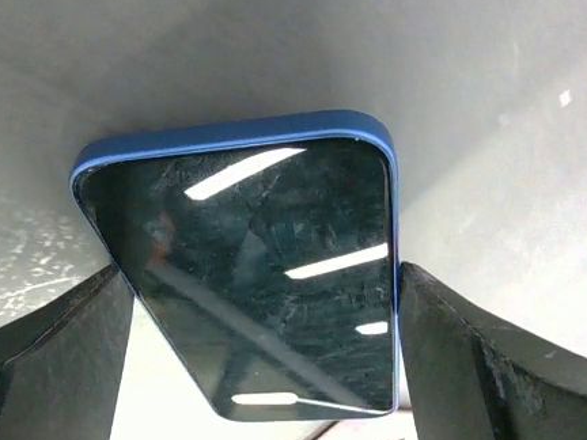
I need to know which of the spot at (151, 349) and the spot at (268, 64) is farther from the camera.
The spot at (151, 349) sits farther back.
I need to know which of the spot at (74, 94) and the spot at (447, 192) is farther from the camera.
The spot at (447, 192) sits farther back.
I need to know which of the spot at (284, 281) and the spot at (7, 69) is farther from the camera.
The spot at (284, 281) sits farther back.
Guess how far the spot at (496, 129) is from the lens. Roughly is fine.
The depth is 15 centimeters.
